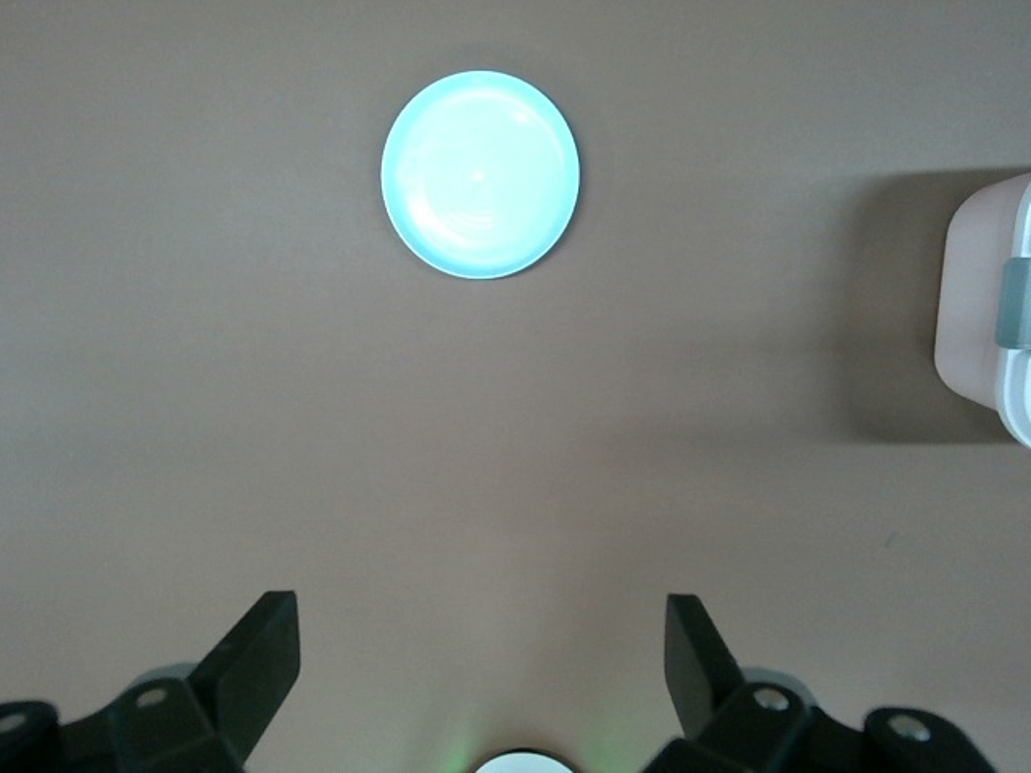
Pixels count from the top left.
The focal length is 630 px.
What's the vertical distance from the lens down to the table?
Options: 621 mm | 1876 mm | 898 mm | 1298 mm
621 mm
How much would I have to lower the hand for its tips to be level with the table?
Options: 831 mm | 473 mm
473 mm
